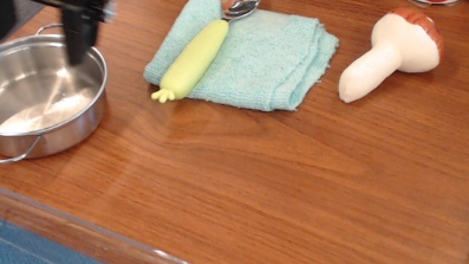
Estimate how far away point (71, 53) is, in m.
0.446
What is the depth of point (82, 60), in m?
0.450
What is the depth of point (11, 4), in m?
0.465
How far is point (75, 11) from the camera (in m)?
0.417
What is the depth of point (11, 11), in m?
0.468
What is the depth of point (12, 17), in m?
0.471
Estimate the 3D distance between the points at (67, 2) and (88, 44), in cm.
4.6
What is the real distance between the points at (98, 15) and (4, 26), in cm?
8.0
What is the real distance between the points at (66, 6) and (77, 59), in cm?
4.2
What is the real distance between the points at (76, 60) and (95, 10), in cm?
4.1
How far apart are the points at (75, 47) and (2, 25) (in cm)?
6.0
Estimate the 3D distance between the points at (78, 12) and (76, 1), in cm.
0.7
